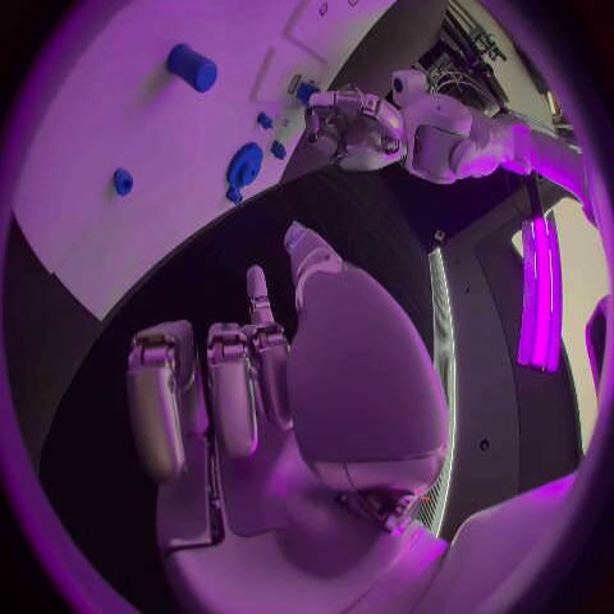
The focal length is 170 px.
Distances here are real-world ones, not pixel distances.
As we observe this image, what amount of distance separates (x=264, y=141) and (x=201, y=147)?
4.47 inches

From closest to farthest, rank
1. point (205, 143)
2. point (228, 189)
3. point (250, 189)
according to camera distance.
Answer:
point (205, 143)
point (228, 189)
point (250, 189)

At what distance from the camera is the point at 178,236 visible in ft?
0.632

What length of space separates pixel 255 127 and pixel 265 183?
0.146m

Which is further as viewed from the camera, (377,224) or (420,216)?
(420,216)

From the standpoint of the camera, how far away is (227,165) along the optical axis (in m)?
0.183

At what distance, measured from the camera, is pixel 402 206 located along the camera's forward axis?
6.675ft

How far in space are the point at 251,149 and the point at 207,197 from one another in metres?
0.079

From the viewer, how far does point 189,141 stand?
11.1 centimetres

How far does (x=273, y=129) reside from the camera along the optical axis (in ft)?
0.658

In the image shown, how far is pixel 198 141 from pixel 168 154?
3.4 cm

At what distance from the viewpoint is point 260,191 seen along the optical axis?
323 mm

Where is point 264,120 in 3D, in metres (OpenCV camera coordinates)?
(-0.048, -0.184, 0.162)

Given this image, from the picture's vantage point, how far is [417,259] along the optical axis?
1.747 metres

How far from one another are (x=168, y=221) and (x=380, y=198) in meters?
2.040

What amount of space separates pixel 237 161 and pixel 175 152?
0.299ft

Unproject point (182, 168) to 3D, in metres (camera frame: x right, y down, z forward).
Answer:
(-0.121, -0.111, 0.126)

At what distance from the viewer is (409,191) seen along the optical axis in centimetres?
192.3

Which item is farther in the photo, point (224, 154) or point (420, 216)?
point (420, 216)

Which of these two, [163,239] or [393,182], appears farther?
[393,182]

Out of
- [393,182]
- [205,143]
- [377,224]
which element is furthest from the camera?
[393,182]

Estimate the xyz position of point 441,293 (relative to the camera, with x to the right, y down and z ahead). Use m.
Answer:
(1.559, -0.119, 1.564)

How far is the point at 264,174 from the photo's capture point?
0.927 feet
